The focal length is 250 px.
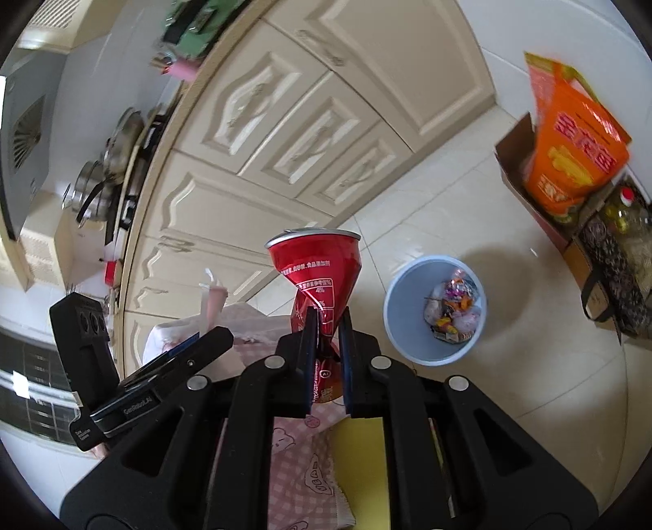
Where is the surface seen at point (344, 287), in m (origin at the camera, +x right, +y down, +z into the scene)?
(0.007, 0.017, 0.117)

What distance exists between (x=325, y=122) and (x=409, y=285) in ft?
1.621

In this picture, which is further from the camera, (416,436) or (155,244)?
(155,244)

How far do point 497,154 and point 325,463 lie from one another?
0.800m

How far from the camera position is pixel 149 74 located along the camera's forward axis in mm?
673

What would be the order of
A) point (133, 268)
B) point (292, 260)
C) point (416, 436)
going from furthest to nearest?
point (133, 268), point (292, 260), point (416, 436)

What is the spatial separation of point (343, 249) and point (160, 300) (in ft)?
4.710

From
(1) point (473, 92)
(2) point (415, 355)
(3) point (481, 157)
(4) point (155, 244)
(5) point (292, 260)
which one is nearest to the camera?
(5) point (292, 260)

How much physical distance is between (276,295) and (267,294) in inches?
3.02

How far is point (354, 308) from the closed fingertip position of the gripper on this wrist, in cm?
86.7

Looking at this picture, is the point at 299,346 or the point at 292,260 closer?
the point at 299,346

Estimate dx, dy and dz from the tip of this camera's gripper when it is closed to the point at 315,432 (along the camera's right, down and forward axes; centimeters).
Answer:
(-2.1, 25.1, 19.5)

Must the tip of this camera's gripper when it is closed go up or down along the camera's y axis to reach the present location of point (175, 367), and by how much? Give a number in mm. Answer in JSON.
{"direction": "down", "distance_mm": 36}

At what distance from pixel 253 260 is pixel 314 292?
3.486 ft

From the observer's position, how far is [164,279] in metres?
1.017

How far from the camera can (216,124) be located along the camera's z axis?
0.537 m

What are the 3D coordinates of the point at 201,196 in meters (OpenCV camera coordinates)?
(-0.405, -0.174, 0.720)

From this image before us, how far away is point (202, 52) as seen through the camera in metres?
0.458

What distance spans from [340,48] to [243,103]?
27.0 cm

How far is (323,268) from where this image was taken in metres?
0.119

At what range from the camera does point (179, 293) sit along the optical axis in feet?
3.822

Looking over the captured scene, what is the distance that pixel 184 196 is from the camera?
2.277 feet

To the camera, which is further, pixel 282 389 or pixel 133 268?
pixel 133 268

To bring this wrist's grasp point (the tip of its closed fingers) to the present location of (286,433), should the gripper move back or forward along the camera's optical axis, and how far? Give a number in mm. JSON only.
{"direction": "forward", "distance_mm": 164}

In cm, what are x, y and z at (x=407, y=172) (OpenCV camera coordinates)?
(30.6, -30.4, 91.1)

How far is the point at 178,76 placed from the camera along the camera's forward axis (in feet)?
2.144

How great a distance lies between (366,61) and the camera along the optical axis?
19.48 inches
